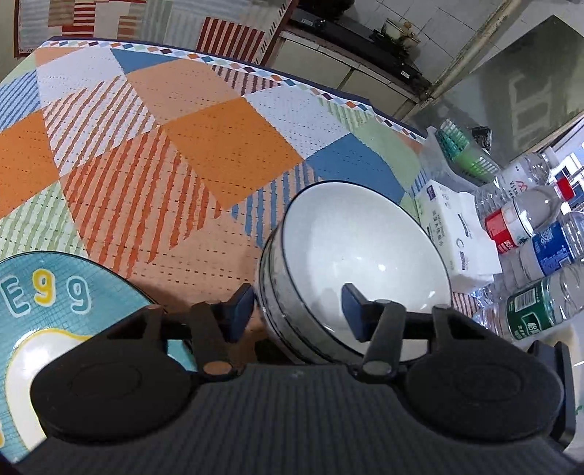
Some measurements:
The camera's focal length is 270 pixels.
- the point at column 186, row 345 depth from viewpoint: 0.13 m.
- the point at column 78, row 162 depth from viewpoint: 0.19 m.
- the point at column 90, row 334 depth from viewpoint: 0.12 m.
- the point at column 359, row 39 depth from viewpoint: 0.95 m.
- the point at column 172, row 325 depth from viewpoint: 0.08 m.
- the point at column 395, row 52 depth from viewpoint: 1.07 m.
